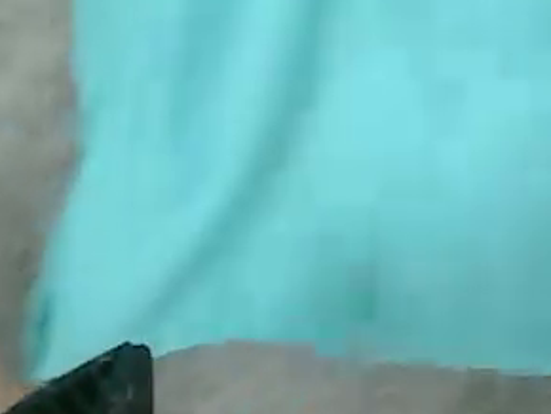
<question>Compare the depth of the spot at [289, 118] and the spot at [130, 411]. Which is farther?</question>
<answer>The spot at [289, 118].</answer>
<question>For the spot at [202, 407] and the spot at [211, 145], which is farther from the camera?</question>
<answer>The spot at [202, 407].</answer>
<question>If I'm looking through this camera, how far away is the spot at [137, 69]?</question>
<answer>Approx. 19.1 centimeters.</answer>
